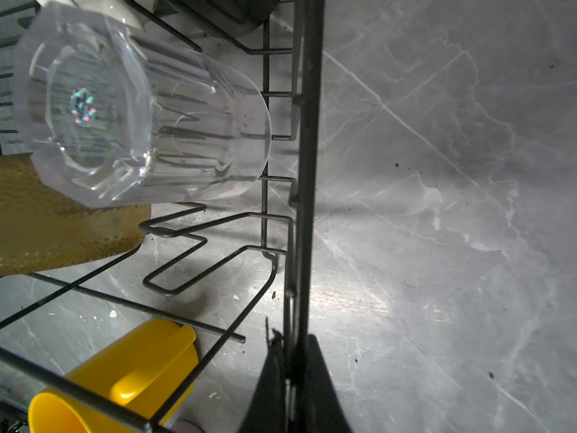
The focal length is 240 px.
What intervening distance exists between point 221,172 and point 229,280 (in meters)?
0.124

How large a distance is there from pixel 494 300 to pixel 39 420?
33.2cm

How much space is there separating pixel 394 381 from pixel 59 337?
42.6 cm

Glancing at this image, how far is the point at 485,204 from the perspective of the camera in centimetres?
14.6

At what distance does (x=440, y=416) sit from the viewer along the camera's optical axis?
0.180m

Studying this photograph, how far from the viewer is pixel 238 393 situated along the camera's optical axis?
24.5 centimetres

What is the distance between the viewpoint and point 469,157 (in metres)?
0.144

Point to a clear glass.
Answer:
(140, 113)

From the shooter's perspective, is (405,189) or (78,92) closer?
(78,92)

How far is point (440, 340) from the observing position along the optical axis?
0.170 metres

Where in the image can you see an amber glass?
[43, 218]

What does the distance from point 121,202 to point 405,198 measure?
0.160m

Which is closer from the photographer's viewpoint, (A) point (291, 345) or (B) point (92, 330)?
(A) point (291, 345)

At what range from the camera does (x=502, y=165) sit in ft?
0.457

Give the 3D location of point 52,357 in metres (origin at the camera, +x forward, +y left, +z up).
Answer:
(0.359, 0.338, -0.188)

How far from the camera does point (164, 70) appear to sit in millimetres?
87

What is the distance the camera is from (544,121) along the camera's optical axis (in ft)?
0.423

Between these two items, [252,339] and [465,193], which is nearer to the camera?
[465,193]

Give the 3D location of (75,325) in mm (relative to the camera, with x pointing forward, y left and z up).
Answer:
(323, 276, -132)
